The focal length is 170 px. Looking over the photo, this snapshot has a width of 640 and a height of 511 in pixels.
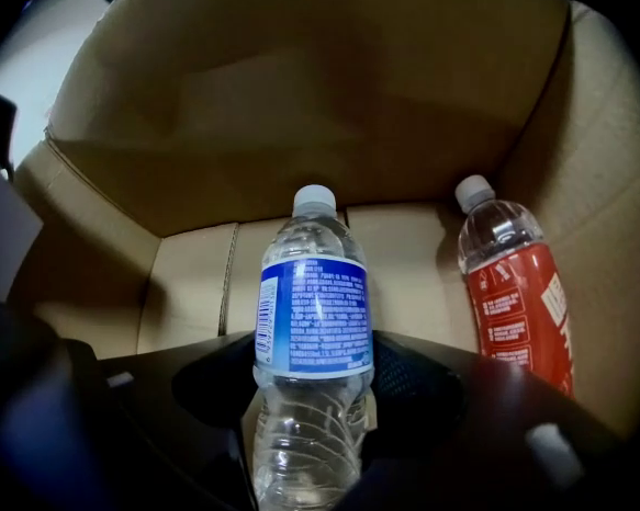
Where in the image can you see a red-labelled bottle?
(515,305)

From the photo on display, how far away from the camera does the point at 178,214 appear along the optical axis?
14.6 centimetres

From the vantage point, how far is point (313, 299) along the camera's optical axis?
0.063 metres

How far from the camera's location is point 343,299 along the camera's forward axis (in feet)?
0.217

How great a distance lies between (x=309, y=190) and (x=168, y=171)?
128 millimetres

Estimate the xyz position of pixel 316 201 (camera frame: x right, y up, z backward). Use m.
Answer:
(-0.002, 0.032, -0.094)

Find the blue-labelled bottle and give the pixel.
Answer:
(314, 316)

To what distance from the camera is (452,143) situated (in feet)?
0.306

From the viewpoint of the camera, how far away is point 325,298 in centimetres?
6.4

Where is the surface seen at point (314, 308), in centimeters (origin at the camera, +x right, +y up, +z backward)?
(-0.2, -2.1, -6.3)

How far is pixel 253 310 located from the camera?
12.9 centimetres

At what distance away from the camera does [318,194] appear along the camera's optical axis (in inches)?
3.75

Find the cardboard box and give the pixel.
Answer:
(291, 108)

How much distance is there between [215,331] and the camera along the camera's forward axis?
13.0cm
